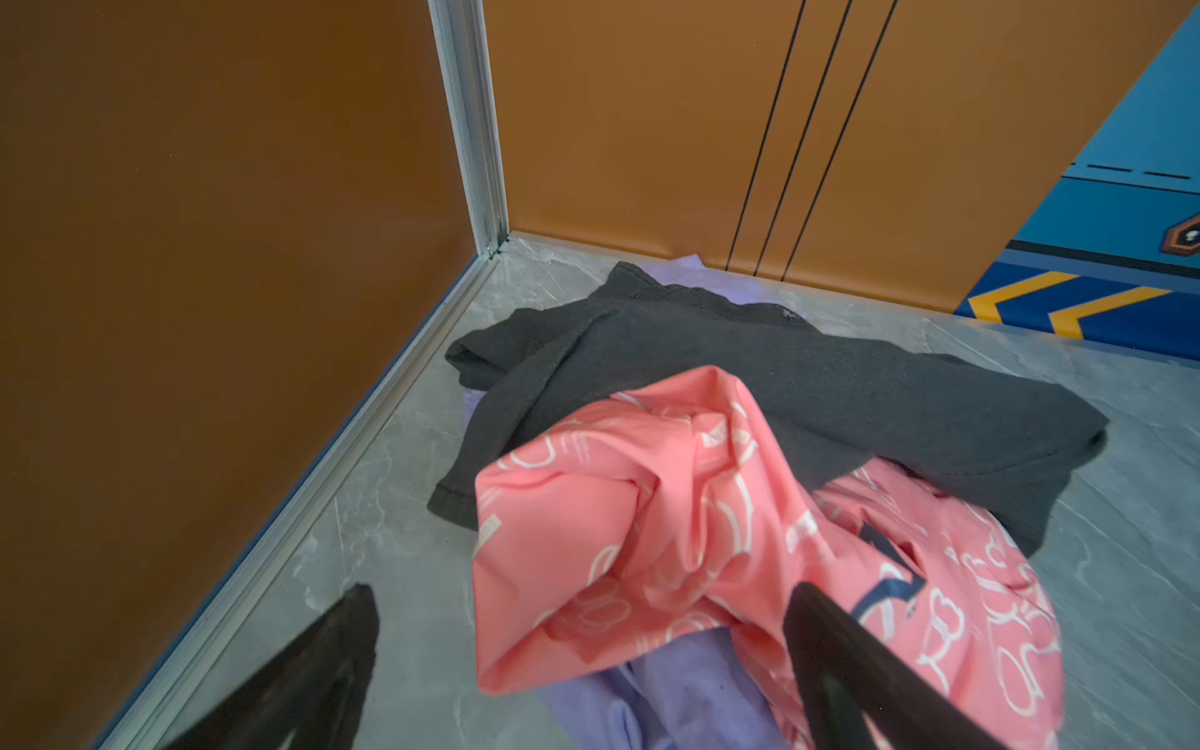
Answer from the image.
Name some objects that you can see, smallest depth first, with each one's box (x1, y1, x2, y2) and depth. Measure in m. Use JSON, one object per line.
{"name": "purple cloth", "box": [538, 628, 786, 750], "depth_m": 0.224}
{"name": "purple cloth", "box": [641, 255, 778, 305], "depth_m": 0.553}

